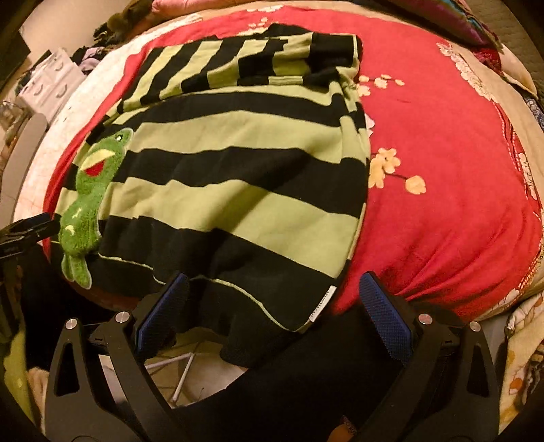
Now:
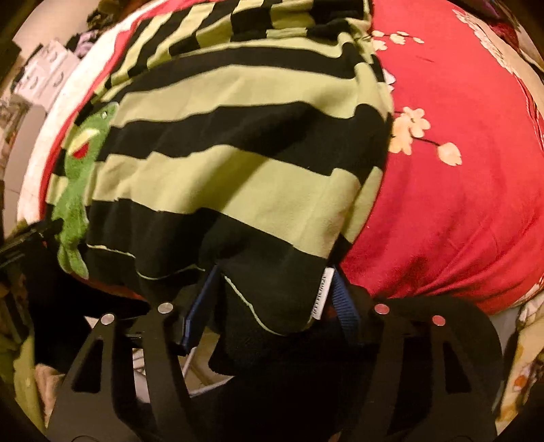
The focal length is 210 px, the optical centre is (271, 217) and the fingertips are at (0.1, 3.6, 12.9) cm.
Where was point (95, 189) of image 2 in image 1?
[112, 206]
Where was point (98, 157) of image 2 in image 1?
[115, 178]
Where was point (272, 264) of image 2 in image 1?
[275, 277]
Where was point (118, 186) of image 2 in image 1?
[136, 206]
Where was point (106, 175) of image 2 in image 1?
[125, 195]
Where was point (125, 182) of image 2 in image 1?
[143, 202]
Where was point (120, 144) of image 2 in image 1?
[138, 168]
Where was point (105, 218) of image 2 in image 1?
[122, 233]
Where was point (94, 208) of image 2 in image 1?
[110, 223]
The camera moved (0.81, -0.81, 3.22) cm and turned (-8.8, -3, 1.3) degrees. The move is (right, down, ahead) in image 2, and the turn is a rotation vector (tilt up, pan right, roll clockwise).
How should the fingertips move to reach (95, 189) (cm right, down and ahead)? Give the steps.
Same point in image 1: (112, 206)
Lens distortion: too large to triangulate
Depth ≈ 15.2 cm
Right of the camera ≈ -17.5 cm
Down from the camera ≈ -2.7 cm
From the fingertips = (right, down, depth) − fingertips = (-17.5, -2.7, 15.2) − (0.1, 3.6, 12.9) = (-17.6, -6.3, 2.3) cm
Is that point where the fingertips would close? no
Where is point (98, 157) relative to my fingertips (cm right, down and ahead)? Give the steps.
Same point in image 1: (115, 178)
Lens distortion: too large to triangulate
Depth ≈ 15.4 cm
Right of the camera ≈ -17.8 cm
Down from the camera ≈ -6.1 cm
From the fingertips = (right, down, depth) − fingertips = (-17.8, -6.1, 15.4) − (0.1, 3.6, 12.9) = (-17.9, -9.7, 2.5) cm
Is that point where the fingertips would close? no
